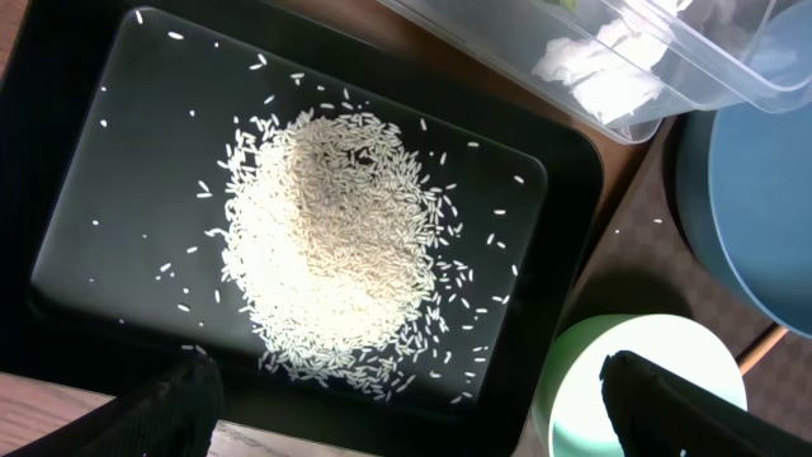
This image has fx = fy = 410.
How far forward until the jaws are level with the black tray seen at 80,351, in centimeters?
8.2 cm
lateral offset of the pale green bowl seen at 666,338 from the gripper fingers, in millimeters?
right by 151 mm
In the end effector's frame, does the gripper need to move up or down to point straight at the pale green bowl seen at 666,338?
down
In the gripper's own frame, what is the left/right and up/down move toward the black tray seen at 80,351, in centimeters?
left by 16.1 cm, then down by 6.9 cm
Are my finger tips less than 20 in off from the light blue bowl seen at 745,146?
yes
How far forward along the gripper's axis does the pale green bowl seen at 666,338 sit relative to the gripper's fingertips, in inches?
4.6 in
